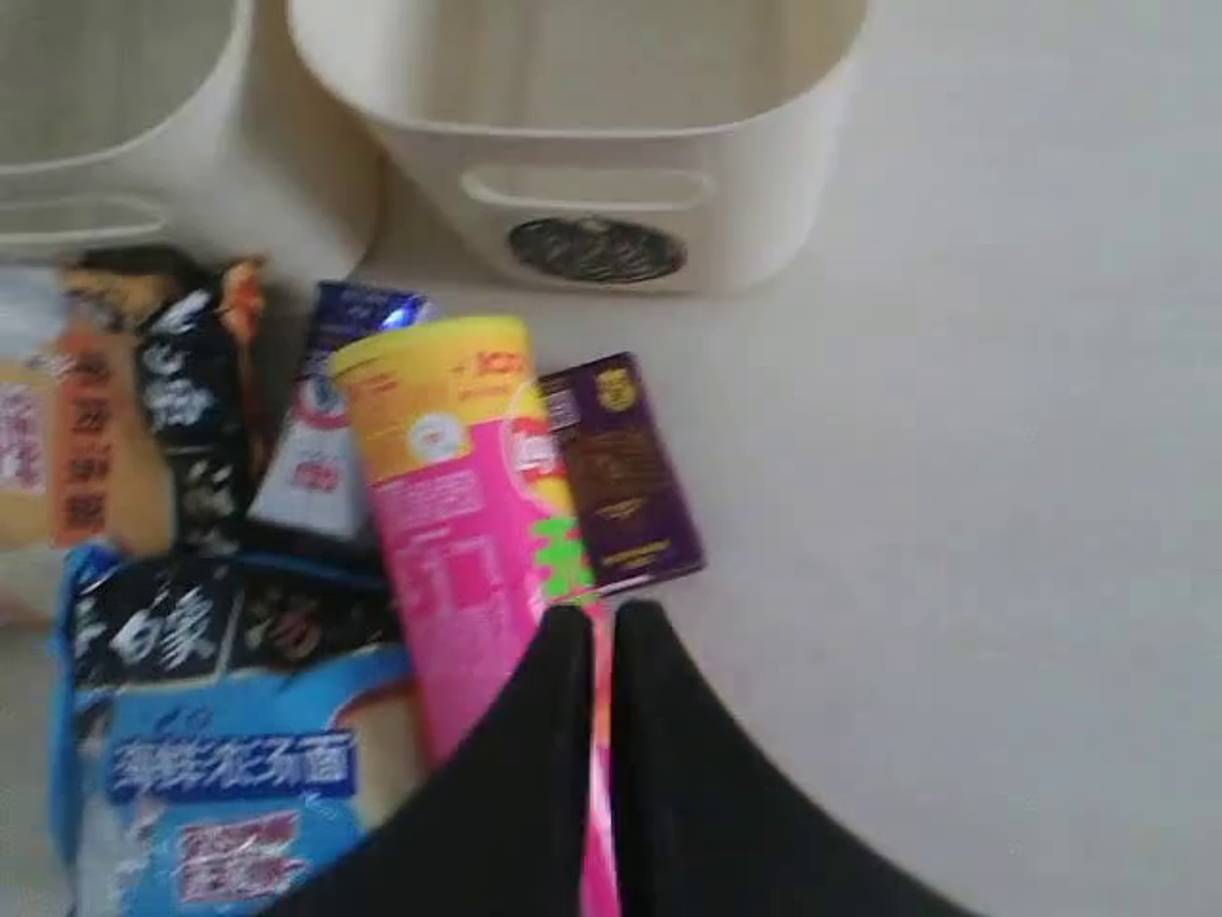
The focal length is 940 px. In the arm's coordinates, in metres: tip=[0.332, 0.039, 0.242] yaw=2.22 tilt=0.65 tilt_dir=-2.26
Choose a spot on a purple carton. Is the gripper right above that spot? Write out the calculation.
Purple carton: pixel (623, 469)
Where the gripper would land: (700, 681)
Gap right in the picture: about -0.027 m
Gap up in the picture: about 0.077 m
Picture right, in the arm's axes = (cos(yaw), sin(yaw)) = (cos(2.22), sin(2.22)) = (-0.605, 0.797)
Picture up, in the arm's axes = (-sin(yaw), cos(yaw)) = (-0.797, -0.605)
Move = gap right * picture right + gap up * picture up = -0.027 * (-0.605, 0.797) + 0.077 * (-0.797, -0.605) = (-0.045, -0.068) m
New position = tip + move = (0.332, 0.039) + (-0.045, -0.068) = (0.287, -0.029) m
Length of the move = sqrt((-0.045)^2 + (-0.068)^2) = 0.082 m
Lined up (within 0.02 m)? 0.082 >= 0.02, so no
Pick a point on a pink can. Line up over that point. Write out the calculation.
Pink can: pixel (461, 553)
Where the gripper would land: (700, 681)
Gap right in the picture: about -0.072 m
Gap up in the picture: about 0.038 m
Picture right, in the arm's axes = (cos(yaw), sin(yaw)) = (cos(2.22), sin(2.22)) = (-0.605, 0.797)
Picture up, in the arm's axes = (-sin(yaw), cos(yaw)) = (-0.797, -0.605)
Move = gap right * picture right + gap up * picture up = -0.072 * (-0.605, 0.797) + 0.038 * (-0.797, -0.605) = (0.013, -0.080) m
New position = tip + move = (0.332, 0.039) + (0.013, -0.080) = (0.345, -0.041) m
Length of the move = sqrt(0.013^2 + (-0.080)^2) = 0.081 m
Lined up already (within 0.02 m)? 0.081 >= 0.02, so no
